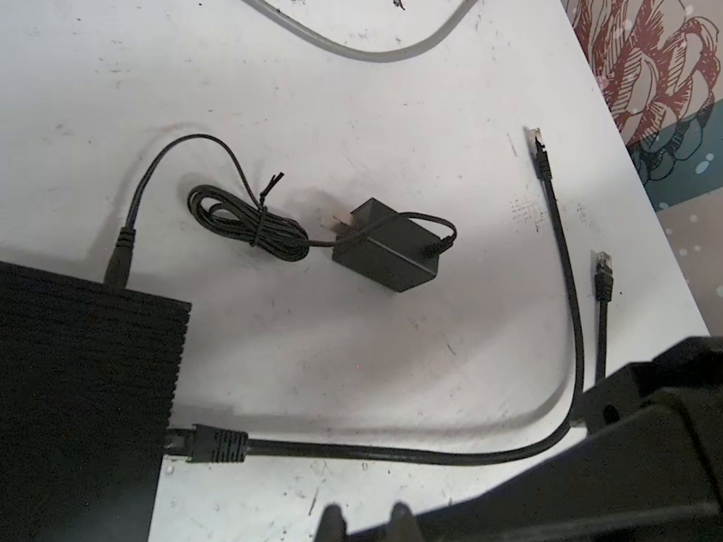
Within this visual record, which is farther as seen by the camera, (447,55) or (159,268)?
(447,55)

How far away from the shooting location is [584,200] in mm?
450

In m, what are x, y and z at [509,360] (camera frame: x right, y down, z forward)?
(0.101, 0.057, 0.326)

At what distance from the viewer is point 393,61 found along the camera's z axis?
1.116ft

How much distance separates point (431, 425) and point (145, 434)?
159 millimetres

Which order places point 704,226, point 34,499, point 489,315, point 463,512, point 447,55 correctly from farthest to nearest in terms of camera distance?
point 704,226, point 447,55, point 489,315, point 34,499, point 463,512

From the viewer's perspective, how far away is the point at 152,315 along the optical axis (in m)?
0.178

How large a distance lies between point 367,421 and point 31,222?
0.569ft

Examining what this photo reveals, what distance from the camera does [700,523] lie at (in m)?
0.102

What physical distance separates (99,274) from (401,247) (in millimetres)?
140

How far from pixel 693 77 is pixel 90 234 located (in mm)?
625

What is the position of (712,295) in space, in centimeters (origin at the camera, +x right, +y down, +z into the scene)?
(43.3, 2.7, 58.2)

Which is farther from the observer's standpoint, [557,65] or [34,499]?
[557,65]

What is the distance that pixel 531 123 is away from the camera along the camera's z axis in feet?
1.411

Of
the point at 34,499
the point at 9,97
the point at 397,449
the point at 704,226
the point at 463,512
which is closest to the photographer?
the point at 463,512

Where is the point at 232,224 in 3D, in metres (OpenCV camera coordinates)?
(-0.061, -0.021, 0.225)

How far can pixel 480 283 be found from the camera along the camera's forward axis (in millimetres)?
331

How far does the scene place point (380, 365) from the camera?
26.3 centimetres

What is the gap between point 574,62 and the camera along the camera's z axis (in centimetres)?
52.1

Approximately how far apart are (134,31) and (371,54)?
6.16 inches

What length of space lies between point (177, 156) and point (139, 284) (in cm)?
6.2

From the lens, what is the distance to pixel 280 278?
243mm
